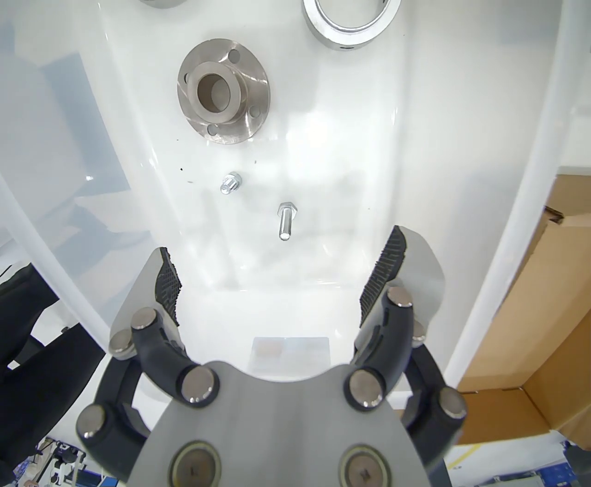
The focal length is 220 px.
What's the distance from my viewpoint to the spot at pixel column 237, row 137?
A: 14.4 cm B: 7.6 cm C: 4.0 cm D: 27.4 cm
A

In this image, is the small bolt @ column 284, row 222 over 30 cm away from the camera?
A: Yes B: No
B

Give me the range from the camera to the round metal flange @ column 250, row 91.
A: 5.9 cm B: 12.9 cm C: 28.2 cm D: 61.8 cm
B

What is the distance between the camera and the spot at pixel column 380, row 311?
A: 8.0 cm B: 2.6 cm C: 13.8 cm D: 4.6 cm
A

Which one's further back, the spot at pixel column 152, row 208 or the spot at pixel column 317, row 153?
A: the spot at pixel column 152, row 208 B: the spot at pixel column 317, row 153
A

Distance between the spot at pixel column 419, row 164 and the small bolt @ column 284, row 222 please
A: 110.2 cm B: 10.5 cm C: 23.0 cm D: 50.3 cm
B

